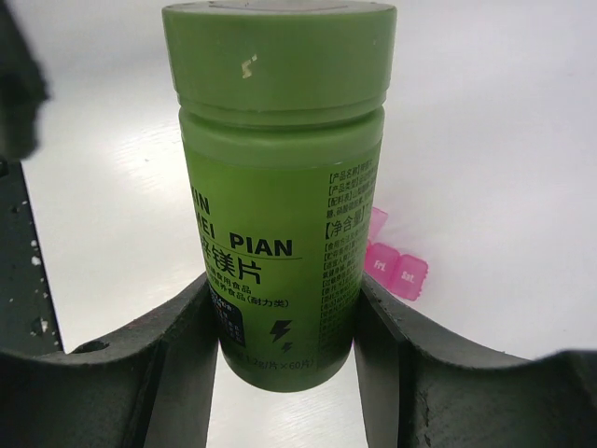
What is the depth value of the pink containers at x=396, y=266 in inches? Roughly is fine. Write numbers in words.
Answer: thirteen inches
Find the depth of the spot at pixel x=44, y=74. Use inches. Roughly is fine. Write numbers in words.
Answer: sixteen inches
what is distance of the spot at pixel x=350, y=177 to the camera
Use inches. Roughly is fine. Write numbers in words.
Answer: three inches
How far into the scene is the green pill bottle at x=280, y=187, counting from the camera in inches? Roughly is fine. Write numbers in words.
Answer: three inches
please estimate depth for the spot at pixel x=397, y=348
Use inches. Roughly is fine. Write numbers in words.
Answer: three inches
Need depth of the spot at pixel x=565, y=242 from the camera. Use inches. Roughly is fine. Write numbers in words.
Answer: fifteen inches
